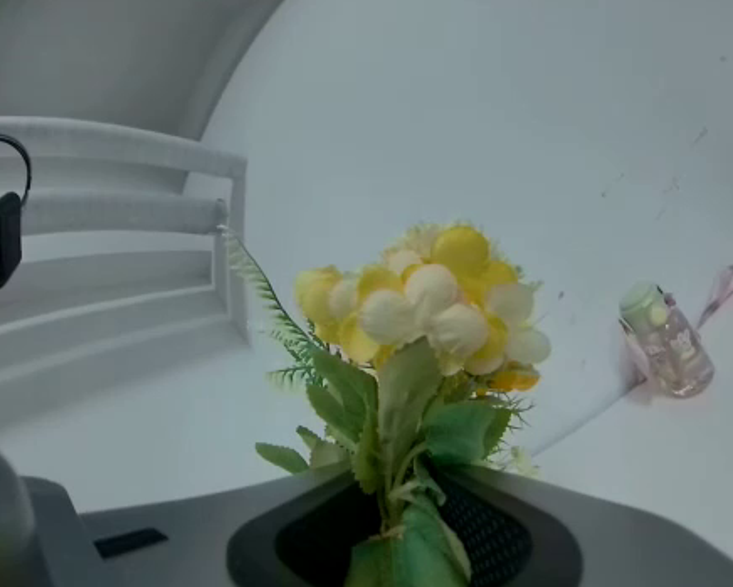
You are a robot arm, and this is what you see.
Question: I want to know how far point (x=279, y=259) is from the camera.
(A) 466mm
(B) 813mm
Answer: B

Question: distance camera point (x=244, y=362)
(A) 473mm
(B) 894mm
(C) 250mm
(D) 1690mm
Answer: B

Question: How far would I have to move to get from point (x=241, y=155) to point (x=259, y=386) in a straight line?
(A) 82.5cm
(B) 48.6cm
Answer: A

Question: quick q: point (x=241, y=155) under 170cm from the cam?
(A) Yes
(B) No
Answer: A

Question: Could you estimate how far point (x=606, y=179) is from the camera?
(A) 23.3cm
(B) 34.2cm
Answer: B

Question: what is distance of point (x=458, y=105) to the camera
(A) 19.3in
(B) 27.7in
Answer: A

